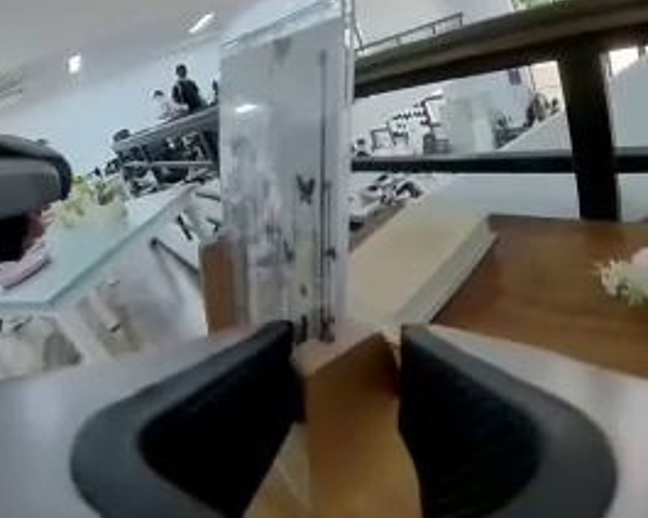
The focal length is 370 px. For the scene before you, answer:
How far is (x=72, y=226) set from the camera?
1674 millimetres

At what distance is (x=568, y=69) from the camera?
1.265 ft

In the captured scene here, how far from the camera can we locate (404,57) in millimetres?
549

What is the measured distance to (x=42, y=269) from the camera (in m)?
1.217

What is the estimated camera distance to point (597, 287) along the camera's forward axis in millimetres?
357

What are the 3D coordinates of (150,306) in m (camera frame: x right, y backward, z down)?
(-1.145, -2.459, 0.354)

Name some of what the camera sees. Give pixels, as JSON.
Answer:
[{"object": "stand", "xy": [279, 150]}]

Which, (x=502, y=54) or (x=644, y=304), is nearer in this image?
(x=644, y=304)

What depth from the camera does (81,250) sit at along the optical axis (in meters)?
1.255

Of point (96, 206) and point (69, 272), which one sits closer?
point (69, 272)

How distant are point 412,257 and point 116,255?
1048 mm

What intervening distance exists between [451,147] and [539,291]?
7459 millimetres

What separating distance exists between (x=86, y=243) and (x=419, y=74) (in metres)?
1.334

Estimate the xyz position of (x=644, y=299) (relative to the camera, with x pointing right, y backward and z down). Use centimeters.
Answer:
(30.0, -29.5, 5.9)

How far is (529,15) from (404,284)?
387 millimetres

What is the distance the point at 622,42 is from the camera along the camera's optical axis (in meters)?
0.311

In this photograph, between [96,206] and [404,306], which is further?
[96,206]

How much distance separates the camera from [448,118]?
6.855m
